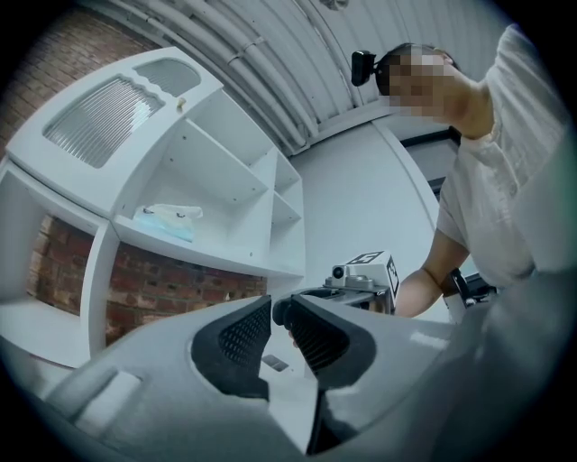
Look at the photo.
How far is the tissue pack from where the picture was taken? Tell me briefly.
=> Somewhere near 24.3 cm.
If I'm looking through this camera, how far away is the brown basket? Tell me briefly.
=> I can't spot any brown basket.
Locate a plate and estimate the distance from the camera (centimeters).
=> The camera can't see the plate from here.
